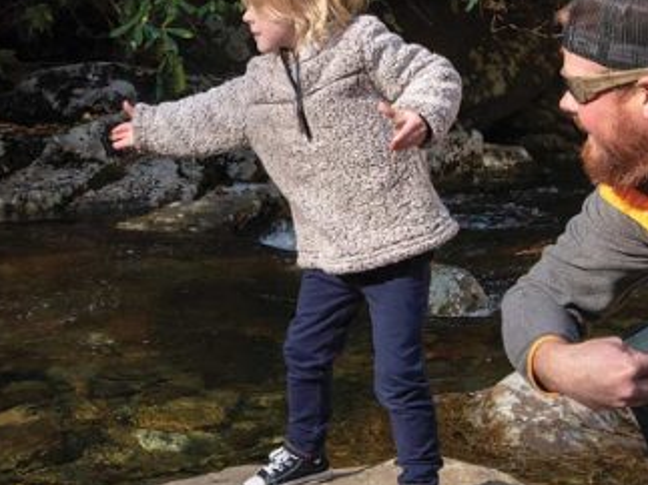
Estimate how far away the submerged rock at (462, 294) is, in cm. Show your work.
Edges: (428, 301), (495, 302)
Real size ≈ 26.7 cm
Size in the image = √((495 - 428)² + (302 - 301)²) = 67 px
Focal length ≈ 1630 px
Distance from the camera = focal length · real size / size in the image = 1630 · 26.7 / 67 = 649.6 cm
